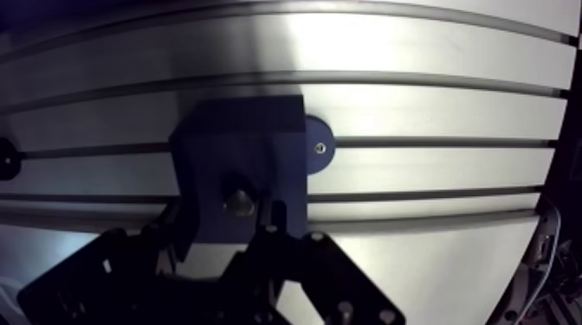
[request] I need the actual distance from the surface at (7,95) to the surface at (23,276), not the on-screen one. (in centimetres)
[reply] 26.0
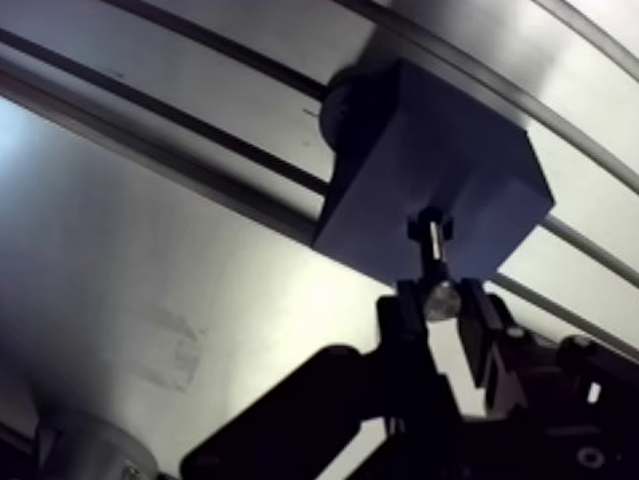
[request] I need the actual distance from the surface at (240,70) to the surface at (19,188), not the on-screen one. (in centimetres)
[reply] 18.1
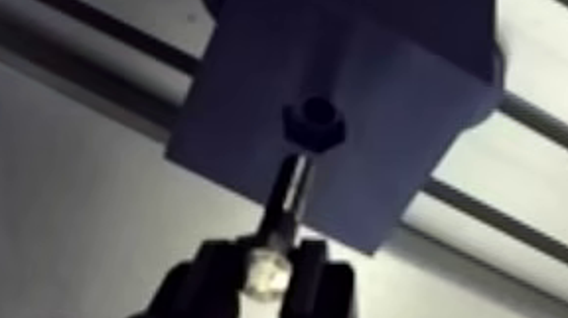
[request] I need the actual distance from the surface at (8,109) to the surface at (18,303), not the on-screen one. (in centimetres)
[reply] 13.3
